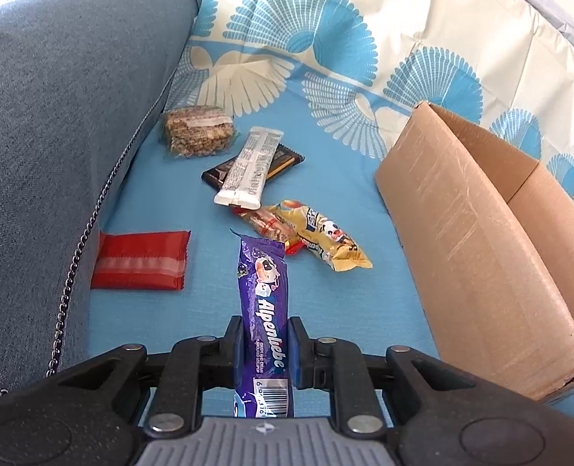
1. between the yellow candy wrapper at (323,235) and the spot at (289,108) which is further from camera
the spot at (289,108)
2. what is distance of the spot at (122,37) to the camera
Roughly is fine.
about 0.22 m
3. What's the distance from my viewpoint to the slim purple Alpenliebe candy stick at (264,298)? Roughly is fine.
about 0.14 m
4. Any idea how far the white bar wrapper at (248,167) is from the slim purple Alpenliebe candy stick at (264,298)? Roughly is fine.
about 0.20 m
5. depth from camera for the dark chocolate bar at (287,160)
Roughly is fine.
about 0.37 m
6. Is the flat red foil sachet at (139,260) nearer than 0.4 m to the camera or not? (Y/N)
Y
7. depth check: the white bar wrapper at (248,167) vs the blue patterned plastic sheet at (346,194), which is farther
the blue patterned plastic sheet
